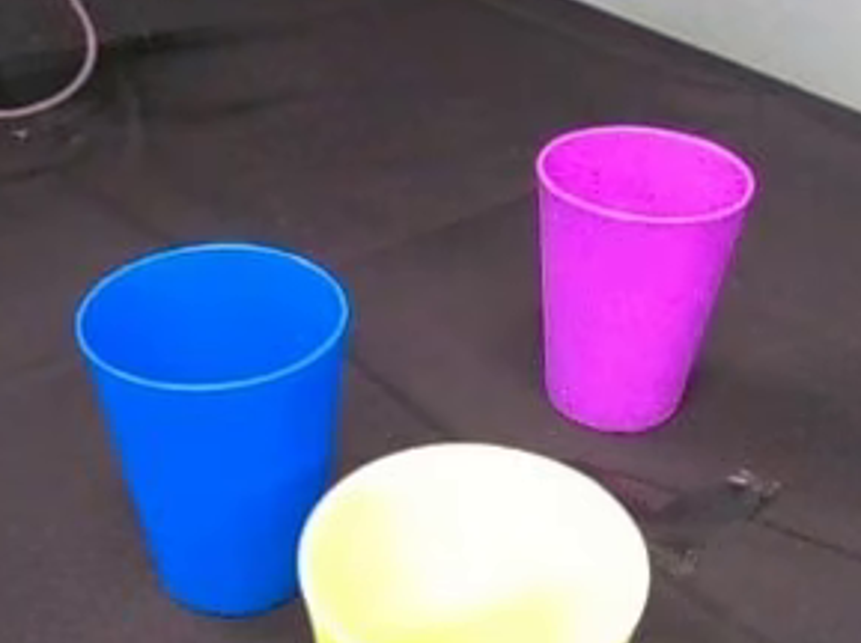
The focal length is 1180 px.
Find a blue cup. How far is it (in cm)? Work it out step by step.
Position in the image: (213, 340)
Edge pixels: (214, 245), (214, 611)
Size in pixels = 611 - 245 = 366 px
Real size ≈ 9.5 cm
Depth = focal length * real size / size in pixels = 1180 * 9.5 / 366 = 30.6 cm
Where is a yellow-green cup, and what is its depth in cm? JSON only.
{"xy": [472, 570], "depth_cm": 24.5}
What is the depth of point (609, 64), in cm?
63.5
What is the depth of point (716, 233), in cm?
33.0
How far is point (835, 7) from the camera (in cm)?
87.4
